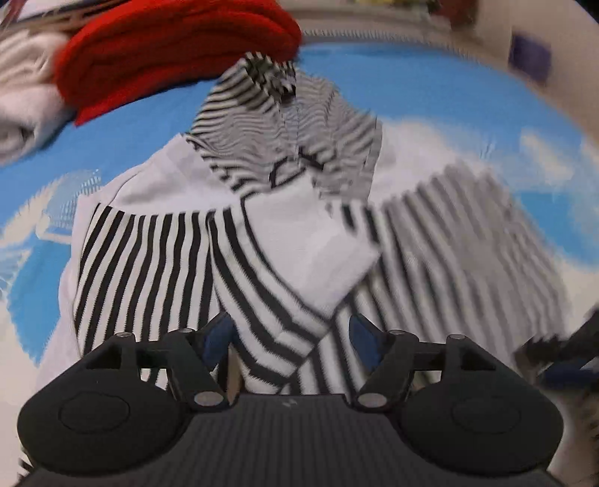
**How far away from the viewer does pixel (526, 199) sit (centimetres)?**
About 25.5 centimetres.

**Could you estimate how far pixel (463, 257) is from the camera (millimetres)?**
Its depth is about 185 millimetres.

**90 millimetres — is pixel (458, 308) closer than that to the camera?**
No

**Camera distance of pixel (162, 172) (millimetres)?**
I'd estimate 266 millimetres.

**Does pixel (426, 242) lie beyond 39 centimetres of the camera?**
No

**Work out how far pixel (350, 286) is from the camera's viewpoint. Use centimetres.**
It's roughly 17.6 centimetres from the lens.

